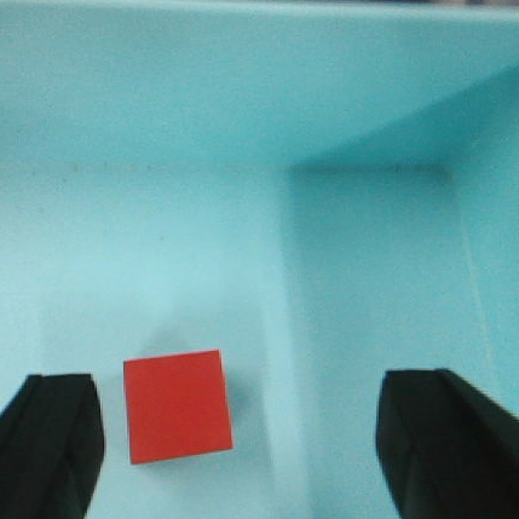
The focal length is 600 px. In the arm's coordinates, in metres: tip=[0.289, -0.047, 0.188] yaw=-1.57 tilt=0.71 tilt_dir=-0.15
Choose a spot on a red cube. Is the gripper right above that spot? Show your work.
Red cube: at (178, 404)
Going straight down, the gripper lands at: (189, 423)
Error right in the picture ≈ -0.004 m
Error up in the picture ≈ 0.006 m
Picture right, in the arm's axes = (cos(yaw), sin(yaw)) = (cos(-1.57), sin(-1.57)) = (0.001, -1.000)
Picture up, in the arm's axes = (-sin(yaw), cos(yaw)) = (1.000, 0.001)
Move = error right × picture right + error up × picture up = -0.004 × (0.001, -1.000) + 0.006 × (1.000, 0.001) = (0.006, 0.004) m
Target = tip + move = (0.289, -0.047) + (0.006, 0.004) = (0.295, -0.043) m
Distance to move = √(0.006² + 0.004²) = 0.007 m
Lined up (within 0.02 m)? 0.007 < 0.02, so yes
